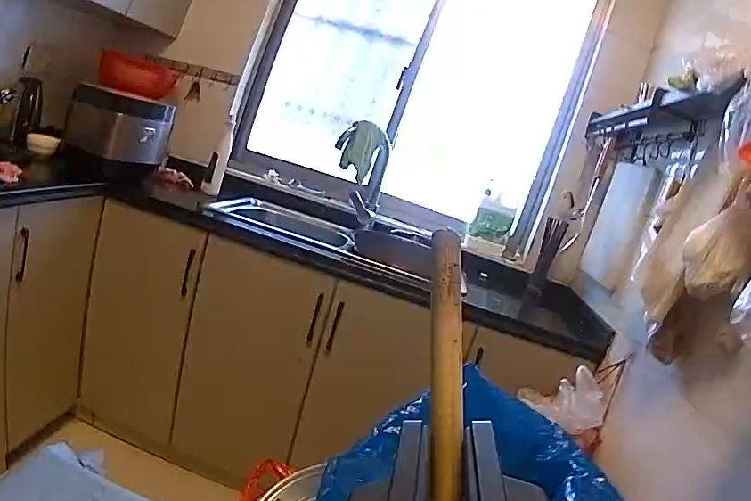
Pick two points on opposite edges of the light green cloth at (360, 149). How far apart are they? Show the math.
Real span ≈ 16.4 cm
Edge pixels: (345, 168), (379, 127)
Apparent span = √((379 - 345)² + (168 - 127)²) = 53 px
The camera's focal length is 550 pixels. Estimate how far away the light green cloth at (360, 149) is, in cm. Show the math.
Depth = focal length × real span / apparent span = 550 × 16.4 / 53 = 170.2 cm
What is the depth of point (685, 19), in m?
1.470
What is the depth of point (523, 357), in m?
1.373
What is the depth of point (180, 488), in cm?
136.6
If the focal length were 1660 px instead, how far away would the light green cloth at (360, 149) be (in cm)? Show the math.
Depth = focal length × real span / apparent span = 1660 × 16.4 / 53 = 513.7 cm
